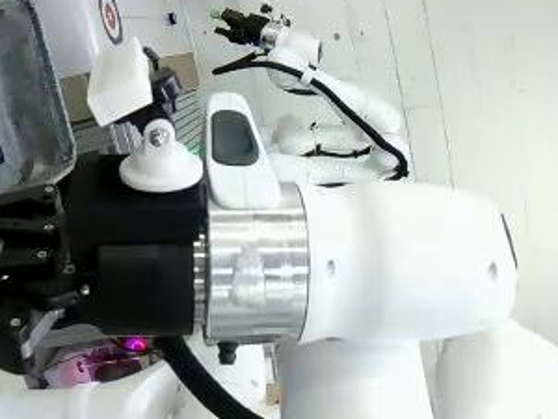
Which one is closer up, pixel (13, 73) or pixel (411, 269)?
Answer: The nearer one is pixel (411, 269).
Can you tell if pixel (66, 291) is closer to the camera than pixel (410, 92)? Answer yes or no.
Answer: yes
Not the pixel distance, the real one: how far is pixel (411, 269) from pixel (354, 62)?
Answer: ~3.1m
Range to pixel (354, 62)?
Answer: Maybe 3.3m.
